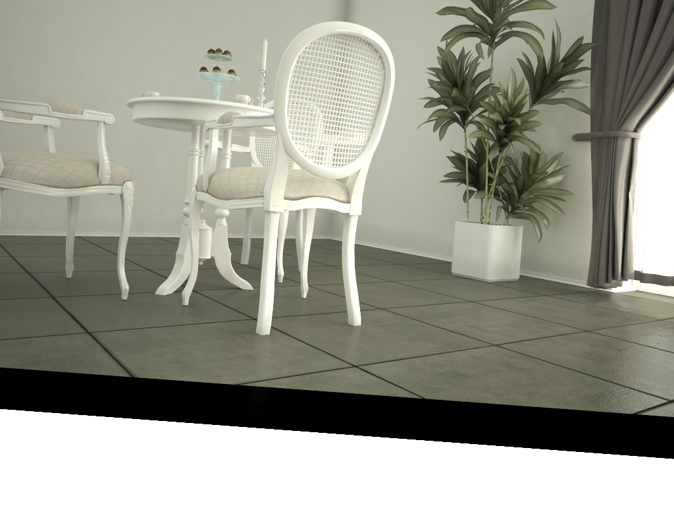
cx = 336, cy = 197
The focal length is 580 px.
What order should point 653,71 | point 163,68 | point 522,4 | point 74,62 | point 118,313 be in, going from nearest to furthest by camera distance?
point 118,313 < point 653,71 < point 522,4 < point 74,62 < point 163,68

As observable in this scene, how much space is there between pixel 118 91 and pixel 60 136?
0.58 m

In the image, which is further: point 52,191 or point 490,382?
point 52,191

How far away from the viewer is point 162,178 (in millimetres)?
4944

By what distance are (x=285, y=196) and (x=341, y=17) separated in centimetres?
435

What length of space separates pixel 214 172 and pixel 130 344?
2.42ft

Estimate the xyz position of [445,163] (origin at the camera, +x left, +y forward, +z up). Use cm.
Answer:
(-89, 475, 28)

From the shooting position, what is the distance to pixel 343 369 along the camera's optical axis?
1630 millimetres

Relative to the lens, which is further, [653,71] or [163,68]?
[163,68]

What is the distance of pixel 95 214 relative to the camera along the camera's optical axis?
4.64m

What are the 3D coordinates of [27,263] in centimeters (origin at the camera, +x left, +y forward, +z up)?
(163, 305, -35)

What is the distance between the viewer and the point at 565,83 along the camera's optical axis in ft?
11.9

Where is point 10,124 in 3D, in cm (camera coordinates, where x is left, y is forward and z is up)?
(239, 426, 54)

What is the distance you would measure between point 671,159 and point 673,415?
2.23m

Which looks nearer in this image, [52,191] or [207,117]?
[52,191]

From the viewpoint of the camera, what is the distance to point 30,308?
2.08m

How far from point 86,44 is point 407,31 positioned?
8.82 feet

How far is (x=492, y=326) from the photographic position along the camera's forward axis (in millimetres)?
2331

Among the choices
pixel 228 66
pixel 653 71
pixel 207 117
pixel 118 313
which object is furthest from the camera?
pixel 228 66

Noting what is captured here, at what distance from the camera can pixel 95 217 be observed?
183 inches

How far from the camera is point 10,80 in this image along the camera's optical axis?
424 centimetres

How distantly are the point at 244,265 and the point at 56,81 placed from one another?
222cm

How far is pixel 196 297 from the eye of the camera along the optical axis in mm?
2487
